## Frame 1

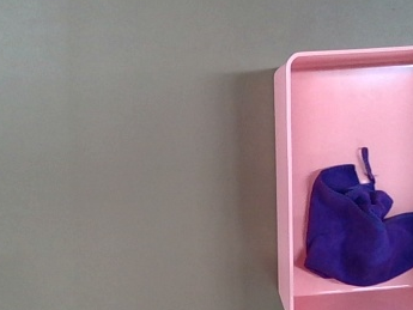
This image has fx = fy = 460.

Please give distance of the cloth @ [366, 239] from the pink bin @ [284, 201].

0.115 m

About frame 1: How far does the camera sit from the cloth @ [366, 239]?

0.566 m

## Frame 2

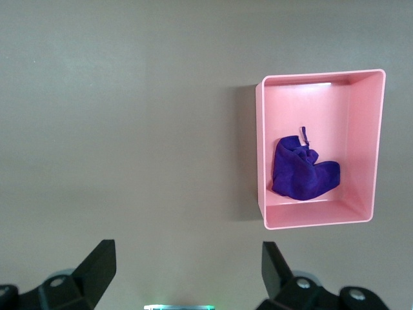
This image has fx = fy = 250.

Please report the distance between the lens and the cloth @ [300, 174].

0.575 m

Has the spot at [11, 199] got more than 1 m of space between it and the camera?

no

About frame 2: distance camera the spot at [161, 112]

0.574 m

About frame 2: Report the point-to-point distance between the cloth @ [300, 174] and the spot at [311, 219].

0.104 m

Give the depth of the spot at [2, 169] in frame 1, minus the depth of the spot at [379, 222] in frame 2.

-0.087 m

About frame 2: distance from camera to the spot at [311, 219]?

0.558 m

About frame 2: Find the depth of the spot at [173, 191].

0.617 m

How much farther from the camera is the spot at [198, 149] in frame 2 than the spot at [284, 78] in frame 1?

0.084 m

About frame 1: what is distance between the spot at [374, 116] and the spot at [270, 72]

0.142 m

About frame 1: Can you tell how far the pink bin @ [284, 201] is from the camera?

0.550 m

